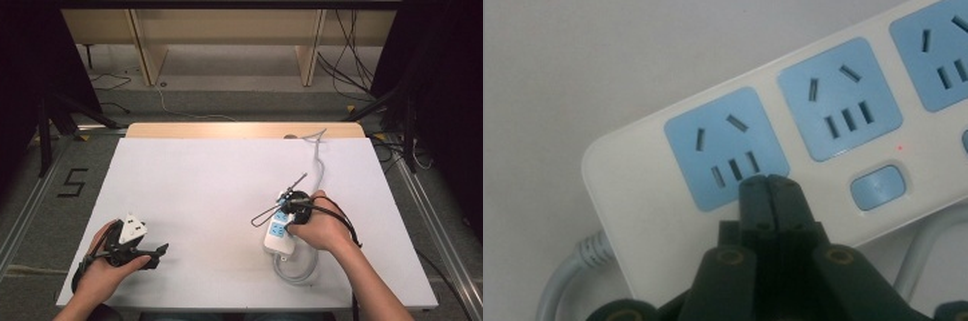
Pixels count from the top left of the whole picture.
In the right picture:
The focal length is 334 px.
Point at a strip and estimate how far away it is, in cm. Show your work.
Position in the image: (643, 161)
Edges: (790, 54), (871, 239)
Size in pixels = √((871 - 790)² + (239 - 54)²) = 202 px
Physical size ≈ 6.9 cm
Depth = focal length · physical size / size in pixels = 334 · 6.9 / 202 = 11.4 cm
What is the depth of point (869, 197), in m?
0.113
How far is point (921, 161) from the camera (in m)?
0.112
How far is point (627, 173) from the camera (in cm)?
11.4
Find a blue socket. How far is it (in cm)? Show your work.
Position in the image: (722, 147)
Edges: (681, 169), (771, 129)
Size in pixels = √((771 - 681)² + (169 - 129)²) = 98 px
Physical size ≈ 3.3 cm
Depth = focal length · physical size / size in pixels = 334 · 3.3 / 98 = 11.2 cm
